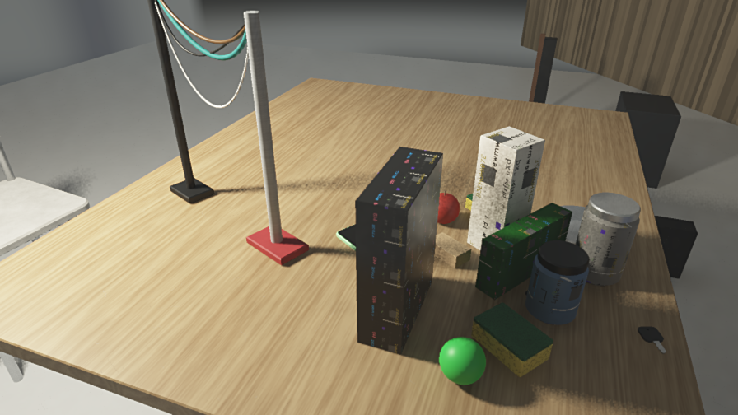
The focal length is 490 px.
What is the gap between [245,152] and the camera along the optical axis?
1.216 metres

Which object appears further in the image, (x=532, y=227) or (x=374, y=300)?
(x=532, y=227)

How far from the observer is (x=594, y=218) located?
73.5 cm

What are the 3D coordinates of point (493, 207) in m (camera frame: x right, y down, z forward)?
(0.203, 0.001, 0.801)

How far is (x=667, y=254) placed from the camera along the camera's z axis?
1995mm

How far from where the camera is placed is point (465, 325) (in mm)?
702

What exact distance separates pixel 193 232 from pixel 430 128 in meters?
0.724

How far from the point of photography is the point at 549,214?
787 millimetres

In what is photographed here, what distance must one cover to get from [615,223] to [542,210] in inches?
4.48

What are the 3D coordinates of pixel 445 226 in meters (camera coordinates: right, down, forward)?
(0.144, 0.035, 0.929)

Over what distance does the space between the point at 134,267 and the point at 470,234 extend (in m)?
0.574

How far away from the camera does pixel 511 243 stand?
0.717m

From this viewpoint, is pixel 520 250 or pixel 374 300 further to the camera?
pixel 520 250

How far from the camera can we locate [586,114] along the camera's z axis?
1.464 meters

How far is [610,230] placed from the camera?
721 millimetres

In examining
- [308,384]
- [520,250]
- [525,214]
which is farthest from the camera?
[525,214]

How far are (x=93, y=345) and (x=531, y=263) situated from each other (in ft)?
2.128

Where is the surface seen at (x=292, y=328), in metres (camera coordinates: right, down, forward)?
(-0.108, 0.172, 0.695)

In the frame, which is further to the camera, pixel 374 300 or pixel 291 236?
pixel 291 236

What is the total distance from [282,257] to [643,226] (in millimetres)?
675

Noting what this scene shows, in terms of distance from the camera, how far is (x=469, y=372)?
58.2 centimetres

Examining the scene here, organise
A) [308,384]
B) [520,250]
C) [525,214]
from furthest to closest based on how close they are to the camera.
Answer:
[525,214]
[520,250]
[308,384]

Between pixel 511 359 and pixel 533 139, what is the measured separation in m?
0.338
